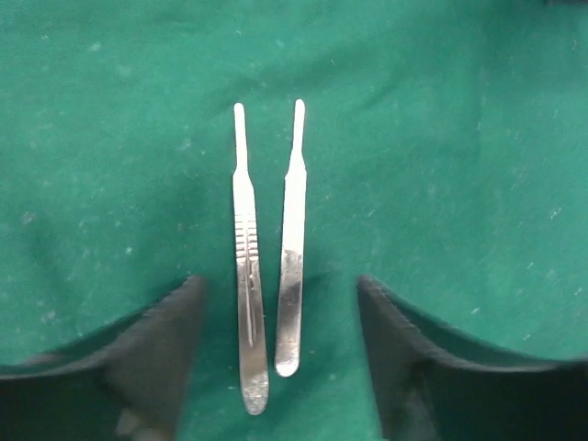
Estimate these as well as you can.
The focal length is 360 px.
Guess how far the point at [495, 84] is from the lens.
About 7.4 in.

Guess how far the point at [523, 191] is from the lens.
About 7.9 in.

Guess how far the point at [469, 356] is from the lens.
About 2.7 in.

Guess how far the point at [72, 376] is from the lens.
About 2.3 in.

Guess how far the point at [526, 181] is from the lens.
About 7.9 in.

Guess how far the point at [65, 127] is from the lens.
About 5.1 in.

